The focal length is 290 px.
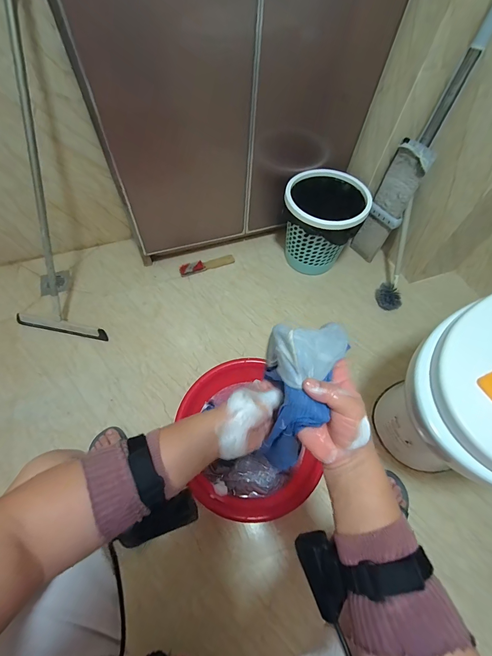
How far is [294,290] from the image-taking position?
1.05 m

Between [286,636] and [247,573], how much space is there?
131 mm

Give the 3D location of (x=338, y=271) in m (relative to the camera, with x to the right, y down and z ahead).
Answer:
(0.342, -0.211, 1.073)

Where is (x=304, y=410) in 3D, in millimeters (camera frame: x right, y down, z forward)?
(62, 87, 308)

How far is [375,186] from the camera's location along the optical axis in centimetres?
96.2

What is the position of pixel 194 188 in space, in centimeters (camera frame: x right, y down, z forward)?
(-17.8, -48.3, 100.7)

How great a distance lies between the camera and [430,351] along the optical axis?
524 millimetres

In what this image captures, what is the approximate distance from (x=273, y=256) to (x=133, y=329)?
1.976 ft

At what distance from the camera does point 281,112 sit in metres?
1.42

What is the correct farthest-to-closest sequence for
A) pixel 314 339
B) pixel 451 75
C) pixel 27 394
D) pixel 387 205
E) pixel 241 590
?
pixel 387 205 → pixel 27 394 → pixel 451 75 → pixel 241 590 → pixel 314 339

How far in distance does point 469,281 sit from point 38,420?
59.99 inches

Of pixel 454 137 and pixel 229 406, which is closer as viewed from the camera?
pixel 229 406

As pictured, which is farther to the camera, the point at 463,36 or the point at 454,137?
the point at 454,137

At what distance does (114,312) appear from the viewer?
1.00 m

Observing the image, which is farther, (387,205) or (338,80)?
(338,80)

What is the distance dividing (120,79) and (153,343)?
0.68 metres

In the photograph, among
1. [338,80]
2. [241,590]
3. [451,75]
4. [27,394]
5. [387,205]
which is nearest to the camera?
[241,590]

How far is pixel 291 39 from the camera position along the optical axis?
122.5cm

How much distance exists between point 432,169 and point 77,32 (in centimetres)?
93.1

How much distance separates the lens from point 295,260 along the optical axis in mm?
1056

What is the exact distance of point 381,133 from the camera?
868 mm

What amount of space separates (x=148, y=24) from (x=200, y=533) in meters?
1.18

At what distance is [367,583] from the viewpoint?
0.848ft
